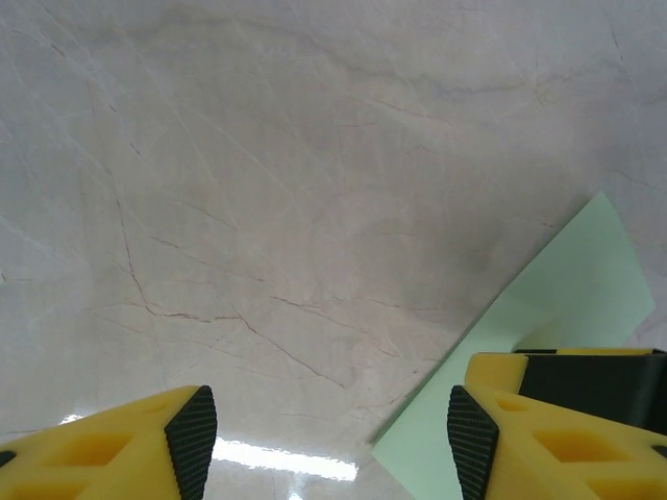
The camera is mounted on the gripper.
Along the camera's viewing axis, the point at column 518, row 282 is 22 cm out.
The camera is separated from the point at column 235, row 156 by 16 cm.
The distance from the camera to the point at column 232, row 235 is 16 cm.
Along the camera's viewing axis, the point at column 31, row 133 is 14 cm out.
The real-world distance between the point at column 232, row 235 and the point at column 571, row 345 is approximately 21 cm.
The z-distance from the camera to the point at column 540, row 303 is 23 cm.
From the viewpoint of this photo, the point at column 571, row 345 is 24 cm away.
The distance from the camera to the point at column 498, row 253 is 22 cm.
